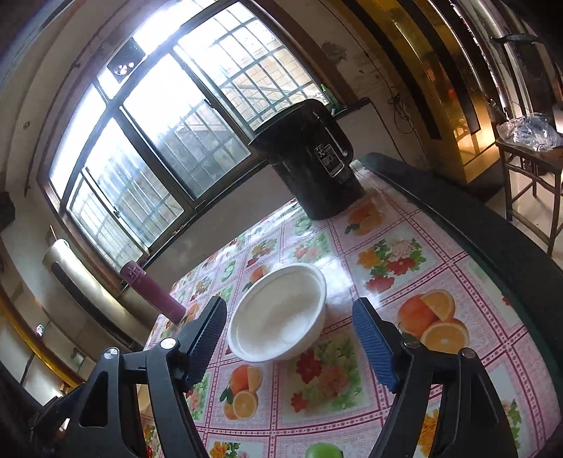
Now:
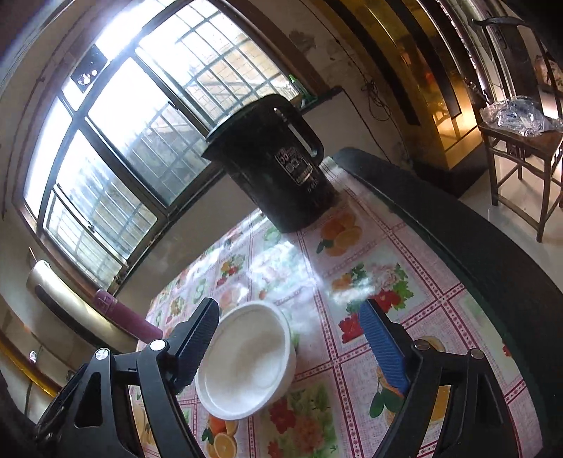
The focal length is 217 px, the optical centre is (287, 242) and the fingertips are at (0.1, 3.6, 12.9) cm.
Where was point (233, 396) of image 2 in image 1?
[261, 350]
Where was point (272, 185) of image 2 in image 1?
[309, 177]
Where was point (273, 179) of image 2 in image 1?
[311, 172]
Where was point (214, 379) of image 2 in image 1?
[244, 334]
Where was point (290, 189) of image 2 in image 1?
[323, 182]
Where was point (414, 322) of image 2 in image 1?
[427, 280]
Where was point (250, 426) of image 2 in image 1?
[274, 379]
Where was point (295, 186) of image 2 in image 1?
[329, 178]
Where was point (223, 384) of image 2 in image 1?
[252, 339]
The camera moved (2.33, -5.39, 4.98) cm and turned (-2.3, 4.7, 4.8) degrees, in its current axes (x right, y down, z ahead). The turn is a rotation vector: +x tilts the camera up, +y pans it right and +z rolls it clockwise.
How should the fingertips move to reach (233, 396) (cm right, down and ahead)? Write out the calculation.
Match in image 1: (261, 350)
Lens distortion: too large to triangulate
Depth ≈ 21.6 cm
Right of the camera ≈ -6.8 cm
Down from the camera ≈ 19.3 cm
From the fingertips = (right, down, depth) − fingertips = (-6.8, 19.3, 21.6) − (0.1, 3.6, 12.9) = (-6.9, 15.7, 8.7) cm
Is that point where the fingertips would close? no
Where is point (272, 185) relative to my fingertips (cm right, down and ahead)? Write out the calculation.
Match in image 1: (309, 177)
Lens distortion: too large to triangulate
Depth ≈ 35.9 cm
Right of the camera ≈ -2.6 cm
Down from the camera ≈ -9.6 cm
From the fingertips = (right, down, depth) − fingertips = (-2.6, -9.6, 35.9) − (0.1, 3.6, 12.9) = (-2.7, -13.2, 23.0) cm
Is that point where the fingertips would close? no
